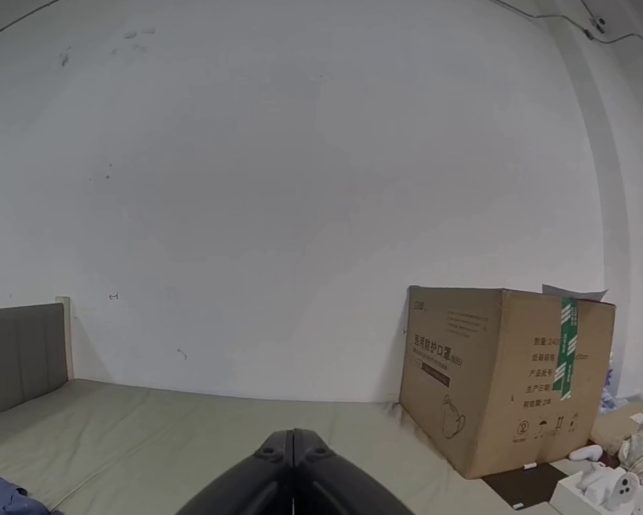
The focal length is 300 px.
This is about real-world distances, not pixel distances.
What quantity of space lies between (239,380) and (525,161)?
175.2 cm

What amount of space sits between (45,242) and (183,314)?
2.753 feet

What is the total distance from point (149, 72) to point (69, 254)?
97.2 cm

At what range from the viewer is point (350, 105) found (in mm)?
1280

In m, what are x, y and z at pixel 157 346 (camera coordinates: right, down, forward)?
(-0.678, 0.351, 1.088)

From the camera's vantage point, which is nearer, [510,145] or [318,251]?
[318,251]

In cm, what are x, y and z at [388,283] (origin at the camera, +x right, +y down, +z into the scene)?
(27.4, 10.3, 122.2)

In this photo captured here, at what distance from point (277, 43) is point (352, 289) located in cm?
123.9

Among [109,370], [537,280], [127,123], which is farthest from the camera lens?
[537,280]

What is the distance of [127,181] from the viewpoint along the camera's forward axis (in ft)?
3.73

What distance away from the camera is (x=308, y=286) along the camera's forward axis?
1.19 m

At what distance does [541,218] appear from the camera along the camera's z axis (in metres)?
1.33

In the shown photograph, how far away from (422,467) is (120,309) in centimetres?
126.4

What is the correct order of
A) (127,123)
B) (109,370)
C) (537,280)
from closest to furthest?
(109,370) < (127,123) < (537,280)

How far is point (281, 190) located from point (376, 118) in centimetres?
54.8

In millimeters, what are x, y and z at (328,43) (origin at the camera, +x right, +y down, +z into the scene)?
(62, -1084, 1310)

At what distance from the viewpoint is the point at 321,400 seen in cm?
114.4

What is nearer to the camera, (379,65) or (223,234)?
(223,234)

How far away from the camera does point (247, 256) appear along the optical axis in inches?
46.00

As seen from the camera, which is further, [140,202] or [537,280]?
[537,280]

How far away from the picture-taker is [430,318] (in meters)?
1.01

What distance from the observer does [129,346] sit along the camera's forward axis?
1072 millimetres

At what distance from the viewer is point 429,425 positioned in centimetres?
86.3
